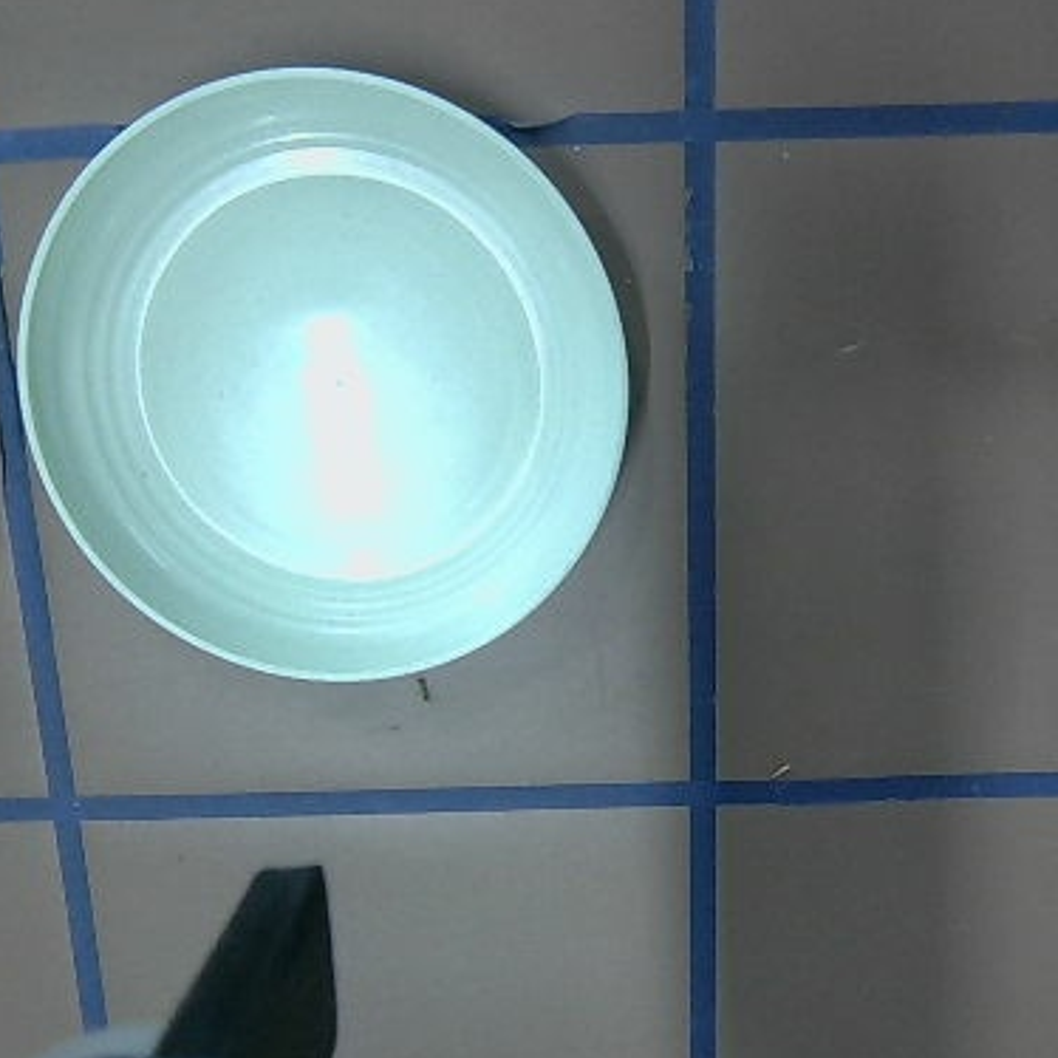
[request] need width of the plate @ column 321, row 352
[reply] 20 centimeters
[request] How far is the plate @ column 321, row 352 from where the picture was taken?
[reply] 44 centimeters
